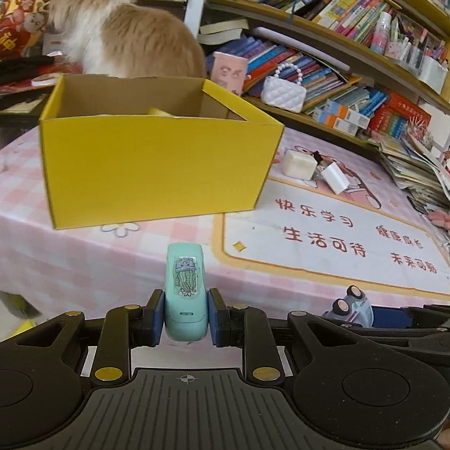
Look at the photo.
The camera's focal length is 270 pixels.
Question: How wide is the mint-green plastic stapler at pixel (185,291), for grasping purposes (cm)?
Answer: It measures about 2.2 cm.

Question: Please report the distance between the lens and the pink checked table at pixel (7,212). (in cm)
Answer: I'd estimate 25.7 cm.

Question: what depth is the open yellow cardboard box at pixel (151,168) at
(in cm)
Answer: It's roughly 24.3 cm from the lens.

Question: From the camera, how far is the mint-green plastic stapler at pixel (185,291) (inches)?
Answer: Looks like 5.6 in.

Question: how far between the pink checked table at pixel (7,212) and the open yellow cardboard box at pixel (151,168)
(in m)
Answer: Around 0.177 m.

